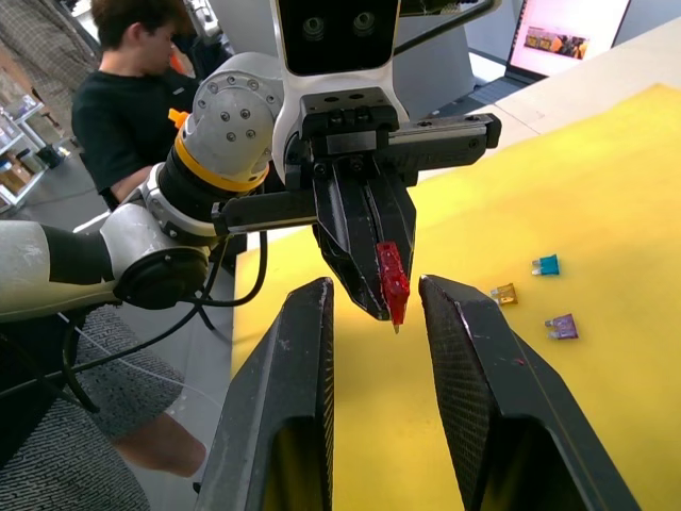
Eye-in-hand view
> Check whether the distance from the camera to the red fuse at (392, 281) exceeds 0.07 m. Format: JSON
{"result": true}
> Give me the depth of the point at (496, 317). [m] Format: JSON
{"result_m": 0.073}
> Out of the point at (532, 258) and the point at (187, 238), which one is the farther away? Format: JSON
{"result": "point at (532, 258)"}
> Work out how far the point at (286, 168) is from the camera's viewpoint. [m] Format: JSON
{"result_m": 0.172}
